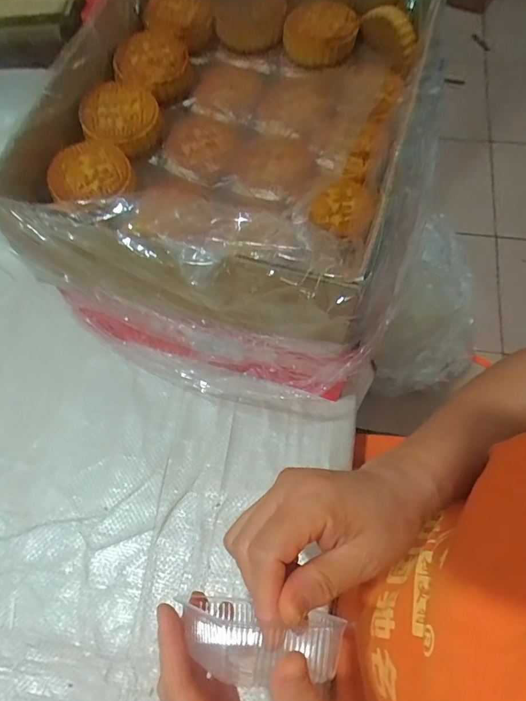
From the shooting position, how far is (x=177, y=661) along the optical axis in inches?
8.39

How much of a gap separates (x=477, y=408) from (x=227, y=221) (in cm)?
23.2

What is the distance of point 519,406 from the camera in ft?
1.056

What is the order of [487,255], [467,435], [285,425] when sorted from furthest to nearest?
[487,255], [285,425], [467,435]

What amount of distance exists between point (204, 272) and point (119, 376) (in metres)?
0.220

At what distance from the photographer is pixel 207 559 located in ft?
1.268

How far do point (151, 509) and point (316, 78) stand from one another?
1.488 feet

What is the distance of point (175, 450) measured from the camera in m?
0.443

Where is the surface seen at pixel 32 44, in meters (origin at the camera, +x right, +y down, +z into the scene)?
(-0.328, -0.425, 0.657)

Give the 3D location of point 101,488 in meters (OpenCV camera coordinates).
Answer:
(-0.167, 0.143, 0.422)

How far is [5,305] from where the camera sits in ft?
1.656

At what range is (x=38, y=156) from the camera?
37.4 centimetres

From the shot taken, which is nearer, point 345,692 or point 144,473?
point 345,692

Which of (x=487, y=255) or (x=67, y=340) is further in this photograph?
(x=487, y=255)

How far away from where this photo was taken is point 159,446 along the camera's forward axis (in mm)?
445

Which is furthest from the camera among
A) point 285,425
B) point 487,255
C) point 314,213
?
point 487,255

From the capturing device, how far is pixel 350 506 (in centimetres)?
22.4

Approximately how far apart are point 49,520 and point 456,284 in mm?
909

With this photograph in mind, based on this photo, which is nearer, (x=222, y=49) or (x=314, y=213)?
(x=314, y=213)

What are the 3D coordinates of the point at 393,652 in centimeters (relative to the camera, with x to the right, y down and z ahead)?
(8.5, 19.6, 26.3)

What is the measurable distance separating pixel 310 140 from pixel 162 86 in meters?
0.148

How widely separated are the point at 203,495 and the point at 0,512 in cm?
20.7

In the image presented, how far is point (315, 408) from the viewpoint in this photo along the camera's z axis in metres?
0.468
